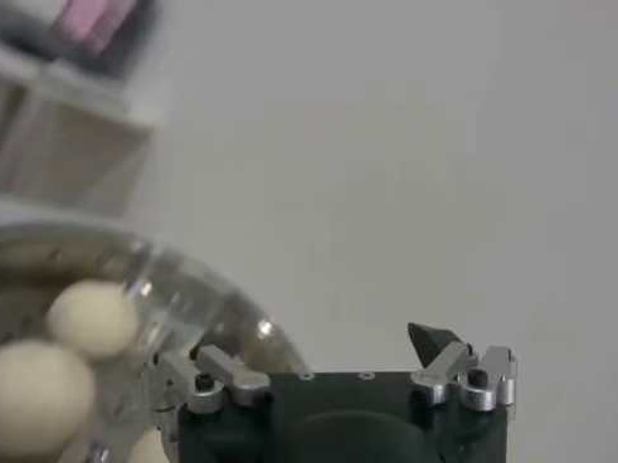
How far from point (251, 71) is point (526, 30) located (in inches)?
18.84

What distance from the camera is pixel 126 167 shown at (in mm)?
961

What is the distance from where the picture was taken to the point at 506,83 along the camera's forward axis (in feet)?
1.789

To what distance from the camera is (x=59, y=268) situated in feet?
1.237

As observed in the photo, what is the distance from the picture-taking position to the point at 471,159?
1.800ft

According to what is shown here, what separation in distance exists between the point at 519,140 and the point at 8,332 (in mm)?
576

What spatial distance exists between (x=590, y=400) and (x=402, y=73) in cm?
48.8

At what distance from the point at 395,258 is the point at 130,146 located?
2.331ft

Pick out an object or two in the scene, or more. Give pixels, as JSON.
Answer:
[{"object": "buns", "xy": [25, 394]}]

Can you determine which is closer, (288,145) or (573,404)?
(573,404)

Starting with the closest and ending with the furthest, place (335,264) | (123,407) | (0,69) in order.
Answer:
(123,407) → (335,264) → (0,69)

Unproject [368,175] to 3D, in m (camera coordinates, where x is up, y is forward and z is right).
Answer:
(0.083, 0.621, 0.088)

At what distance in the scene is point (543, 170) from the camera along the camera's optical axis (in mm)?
499

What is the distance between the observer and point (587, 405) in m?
0.421

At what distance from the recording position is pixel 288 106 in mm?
734

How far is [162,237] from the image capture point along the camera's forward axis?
32.96 inches

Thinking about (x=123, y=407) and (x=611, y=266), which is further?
(x=611, y=266)

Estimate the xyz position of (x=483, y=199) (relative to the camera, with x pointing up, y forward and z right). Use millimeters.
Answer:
(41, 530, 223)
